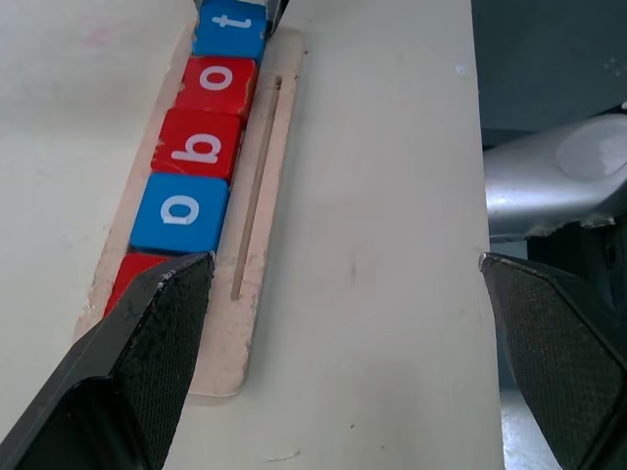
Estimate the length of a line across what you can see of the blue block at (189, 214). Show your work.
Real span ≈ 3.1 cm
Endpoints: (139, 209), (222, 218)
Span in the image = sqrt((222 - 139)^2 + (218 - 209)^2) = 83 px
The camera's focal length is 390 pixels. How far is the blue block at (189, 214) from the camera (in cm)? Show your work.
Distance from the camera = focal length * real span / span in the image = 390 * 3.1 / 83 = 14.6 cm
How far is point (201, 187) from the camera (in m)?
0.148
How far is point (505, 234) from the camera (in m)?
0.383
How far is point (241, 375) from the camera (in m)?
0.127
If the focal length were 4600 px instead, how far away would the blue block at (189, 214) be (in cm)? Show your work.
Distance from the camera = focal length * real span / span in the image = 4600 * 3.1 / 83 = 171.8 cm
